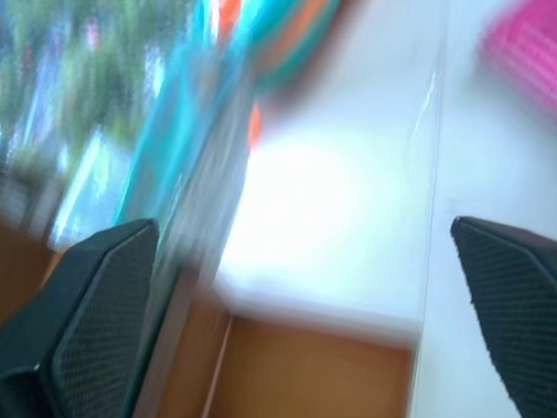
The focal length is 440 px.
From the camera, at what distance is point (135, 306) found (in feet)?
0.287

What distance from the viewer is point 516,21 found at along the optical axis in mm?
316

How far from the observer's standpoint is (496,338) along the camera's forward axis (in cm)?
8.9

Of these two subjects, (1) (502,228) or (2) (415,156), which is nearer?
(1) (502,228)

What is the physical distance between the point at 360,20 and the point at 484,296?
43.2cm

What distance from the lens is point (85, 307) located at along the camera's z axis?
64mm

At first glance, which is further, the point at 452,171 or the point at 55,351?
the point at 452,171

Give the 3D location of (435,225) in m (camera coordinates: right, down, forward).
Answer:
(0.115, 0.012, 0.322)

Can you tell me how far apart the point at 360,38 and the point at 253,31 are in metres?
0.113

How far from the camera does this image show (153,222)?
100 millimetres

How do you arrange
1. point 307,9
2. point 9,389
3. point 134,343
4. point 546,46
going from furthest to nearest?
point 307,9, point 546,46, point 134,343, point 9,389

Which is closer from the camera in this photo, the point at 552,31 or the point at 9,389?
the point at 9,389

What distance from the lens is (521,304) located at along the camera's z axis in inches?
3.15

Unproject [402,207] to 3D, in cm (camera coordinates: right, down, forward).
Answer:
(9.8, -0.1, 34.7)

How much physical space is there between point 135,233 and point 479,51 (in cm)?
34.7

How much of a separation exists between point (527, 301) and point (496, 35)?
307mm

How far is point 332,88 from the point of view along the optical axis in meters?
0.452

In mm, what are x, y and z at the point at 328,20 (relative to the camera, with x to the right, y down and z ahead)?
(57, -219, 498)

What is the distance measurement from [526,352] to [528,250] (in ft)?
0.059

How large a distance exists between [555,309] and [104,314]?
7.3cm

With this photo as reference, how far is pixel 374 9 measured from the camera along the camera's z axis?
1.493ft

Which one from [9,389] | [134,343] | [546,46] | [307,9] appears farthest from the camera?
[307,9]

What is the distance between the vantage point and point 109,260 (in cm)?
7.4
